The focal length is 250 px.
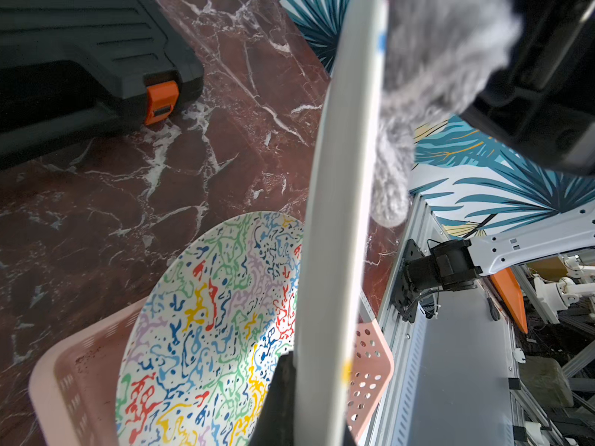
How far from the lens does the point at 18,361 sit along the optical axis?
196 millimetres

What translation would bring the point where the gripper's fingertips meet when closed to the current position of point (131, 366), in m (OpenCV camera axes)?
(-0.116, 0.042, 0.078)

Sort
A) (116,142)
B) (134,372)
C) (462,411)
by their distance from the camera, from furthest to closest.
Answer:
(462,411), (116,142), (134,372)

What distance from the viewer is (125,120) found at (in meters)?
0.266

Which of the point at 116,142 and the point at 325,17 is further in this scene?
the point at 325,17

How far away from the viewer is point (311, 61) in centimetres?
64.6

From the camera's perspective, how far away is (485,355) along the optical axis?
680 mm

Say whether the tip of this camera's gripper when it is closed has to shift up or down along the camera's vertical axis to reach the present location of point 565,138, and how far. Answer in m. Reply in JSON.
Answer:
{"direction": "up", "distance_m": 0.080}

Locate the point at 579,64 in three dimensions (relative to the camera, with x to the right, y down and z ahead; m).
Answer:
(0.106, -0.056, 0.093)

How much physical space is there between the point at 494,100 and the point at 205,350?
0.833ft

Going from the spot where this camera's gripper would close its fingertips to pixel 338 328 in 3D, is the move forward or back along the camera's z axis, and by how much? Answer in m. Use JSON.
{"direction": "back", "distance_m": 0.035}

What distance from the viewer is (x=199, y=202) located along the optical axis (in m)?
0.331

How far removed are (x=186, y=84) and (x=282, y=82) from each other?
0.944 feet

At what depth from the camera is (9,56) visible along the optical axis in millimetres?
194

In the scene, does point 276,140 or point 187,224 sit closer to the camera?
point 187,224

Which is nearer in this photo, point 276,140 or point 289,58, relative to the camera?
point 276,140

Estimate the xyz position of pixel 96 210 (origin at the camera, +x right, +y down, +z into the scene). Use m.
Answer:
(-0.206, -0.012, 0.259)

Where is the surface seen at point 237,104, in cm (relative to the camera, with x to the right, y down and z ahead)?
(-10.4, -19.2, 43.3)

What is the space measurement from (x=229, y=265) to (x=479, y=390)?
0.707 meters

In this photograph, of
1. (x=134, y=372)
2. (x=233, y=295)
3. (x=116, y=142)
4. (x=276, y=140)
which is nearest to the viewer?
(x=134, y=372)

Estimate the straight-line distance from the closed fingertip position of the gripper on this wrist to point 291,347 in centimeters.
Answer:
22.8

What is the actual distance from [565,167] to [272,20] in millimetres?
684

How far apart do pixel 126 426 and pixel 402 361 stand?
0.446 meters

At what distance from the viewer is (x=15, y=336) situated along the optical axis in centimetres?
19.9

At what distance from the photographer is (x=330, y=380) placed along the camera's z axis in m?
0.061

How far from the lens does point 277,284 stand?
282mm

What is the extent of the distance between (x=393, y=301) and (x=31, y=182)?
0.554m
